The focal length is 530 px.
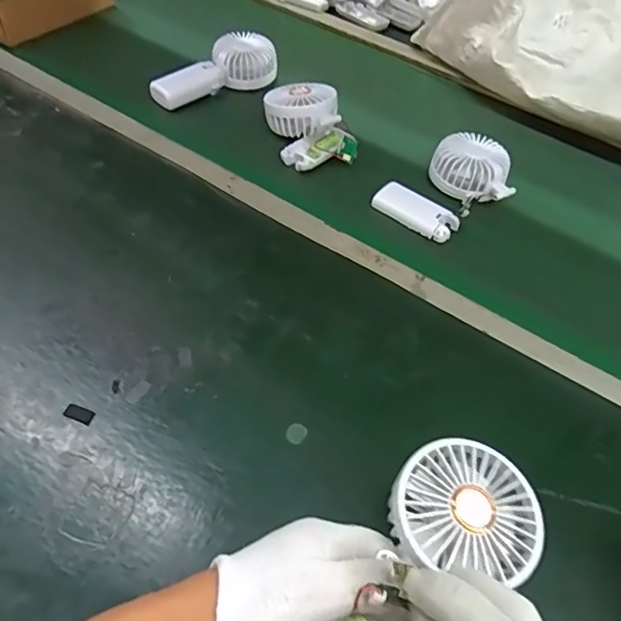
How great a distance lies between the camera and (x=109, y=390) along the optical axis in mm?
425

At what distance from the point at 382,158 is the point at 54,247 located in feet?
1.229

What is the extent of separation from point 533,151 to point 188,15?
0.731 meters

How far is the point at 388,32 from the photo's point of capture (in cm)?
87.1

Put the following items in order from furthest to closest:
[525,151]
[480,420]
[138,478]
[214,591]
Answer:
[525,151], [480,420], [138,478], [214,591]

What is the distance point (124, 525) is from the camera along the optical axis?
0.364 meters

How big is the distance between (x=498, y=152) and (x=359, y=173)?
0.160m

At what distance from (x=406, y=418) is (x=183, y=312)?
21.4 centimetres

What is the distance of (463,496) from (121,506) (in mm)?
230

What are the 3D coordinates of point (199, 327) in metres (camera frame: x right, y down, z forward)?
(-0.097, 0.015, 0.469)

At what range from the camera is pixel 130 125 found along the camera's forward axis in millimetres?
627

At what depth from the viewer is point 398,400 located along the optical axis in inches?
17.28

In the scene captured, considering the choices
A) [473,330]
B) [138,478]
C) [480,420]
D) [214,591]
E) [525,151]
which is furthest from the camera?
[525,151]

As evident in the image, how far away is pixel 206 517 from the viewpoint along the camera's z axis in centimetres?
37.1

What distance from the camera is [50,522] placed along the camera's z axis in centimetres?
36.2

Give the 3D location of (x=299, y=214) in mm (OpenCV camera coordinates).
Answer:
(-12, -104, 575)

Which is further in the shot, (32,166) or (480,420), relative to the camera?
(32,166)

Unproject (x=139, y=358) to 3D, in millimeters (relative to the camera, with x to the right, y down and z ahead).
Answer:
(-142, 40, 445)

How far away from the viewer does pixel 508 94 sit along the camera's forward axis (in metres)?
0.743

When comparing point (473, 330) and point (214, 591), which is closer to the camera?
point (214, 591)

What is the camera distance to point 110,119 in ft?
2.059

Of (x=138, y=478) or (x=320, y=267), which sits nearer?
(x=138, y=478)

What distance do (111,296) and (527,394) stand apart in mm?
371
